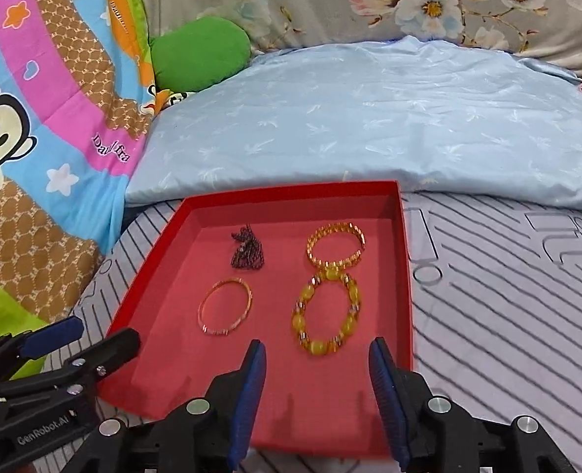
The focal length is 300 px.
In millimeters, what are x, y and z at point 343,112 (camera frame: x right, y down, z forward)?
(80, -200, 457)

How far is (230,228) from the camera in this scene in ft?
1.16

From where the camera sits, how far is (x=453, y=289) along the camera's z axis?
0.23m

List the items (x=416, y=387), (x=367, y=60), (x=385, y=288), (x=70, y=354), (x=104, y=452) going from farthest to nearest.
(x=367, y=60)
(x=70, y=354)
(x=385, y=288)
(x=416, y=387)
(x=104, y=452)

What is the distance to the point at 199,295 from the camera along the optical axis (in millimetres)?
289

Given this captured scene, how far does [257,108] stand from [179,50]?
20.06 inches

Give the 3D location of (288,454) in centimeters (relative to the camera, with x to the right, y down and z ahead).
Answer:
(-0.5, 14.3, 16.5)

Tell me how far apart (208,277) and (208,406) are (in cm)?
24.0

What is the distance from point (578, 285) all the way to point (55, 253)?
66.9cm

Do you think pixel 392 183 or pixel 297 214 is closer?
pixel 392 183

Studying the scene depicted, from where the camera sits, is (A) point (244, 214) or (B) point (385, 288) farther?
(A) point (244, 214)

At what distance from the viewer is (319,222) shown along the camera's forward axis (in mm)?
325

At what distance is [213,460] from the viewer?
0.06 metres

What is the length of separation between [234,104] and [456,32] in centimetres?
76.0

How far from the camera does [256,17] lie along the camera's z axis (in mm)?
850

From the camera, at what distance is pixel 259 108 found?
0.55 meters

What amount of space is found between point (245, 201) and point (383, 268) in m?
0.16

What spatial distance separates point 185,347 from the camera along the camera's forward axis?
0.25 m

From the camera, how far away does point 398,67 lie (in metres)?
0.64

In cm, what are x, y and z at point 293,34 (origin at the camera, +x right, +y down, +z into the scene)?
(-0.7, -69.8, 88.3)

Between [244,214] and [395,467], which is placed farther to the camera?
[244,214]

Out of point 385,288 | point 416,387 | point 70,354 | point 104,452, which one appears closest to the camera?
point 104,452

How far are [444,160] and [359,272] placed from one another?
0.17 m
